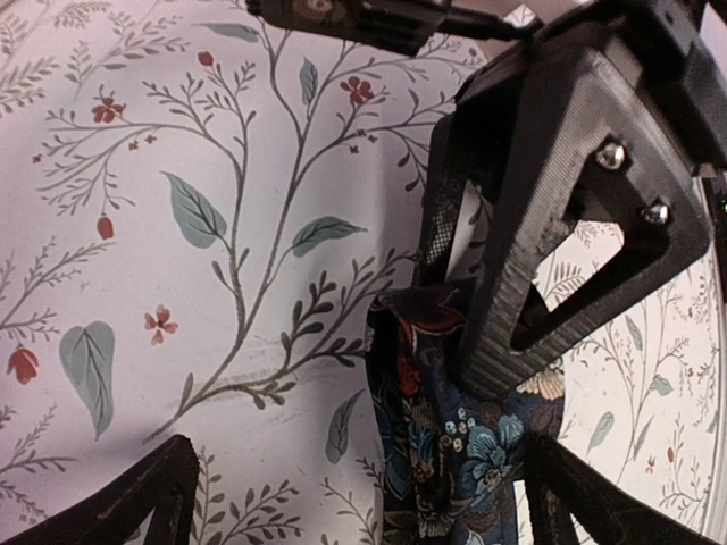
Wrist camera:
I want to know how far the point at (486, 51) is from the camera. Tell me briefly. About 20.7 cm from the camera.
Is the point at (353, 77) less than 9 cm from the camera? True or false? false
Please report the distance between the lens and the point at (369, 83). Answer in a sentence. It's about 16.3 cm away.
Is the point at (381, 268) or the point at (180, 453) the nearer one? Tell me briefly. The point at (180, 453), it seems.
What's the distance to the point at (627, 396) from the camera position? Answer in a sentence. I'd say 15.7 cm.
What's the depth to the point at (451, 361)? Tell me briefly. About 8.9 cm.
